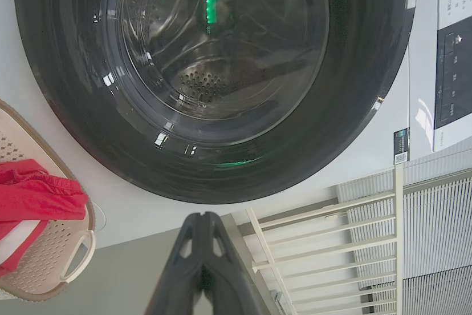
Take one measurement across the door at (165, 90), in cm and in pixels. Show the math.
Physical size ≈ 46.3 cm
Endpoints: (41, 90), (389, 90)
Size in the image = 389 - 41 = 348 px
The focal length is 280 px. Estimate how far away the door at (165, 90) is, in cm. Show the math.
Depth = focal length · physical size / size in the image = 280 · 46.3 / 348 = 37.3 cm
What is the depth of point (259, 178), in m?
0.48
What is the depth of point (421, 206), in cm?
145.4
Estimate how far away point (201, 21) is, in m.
0.40
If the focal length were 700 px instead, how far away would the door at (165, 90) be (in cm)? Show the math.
Depth = focal length · physical size / size in the image = 700 · 46.3 / 348 = 93.1 cm
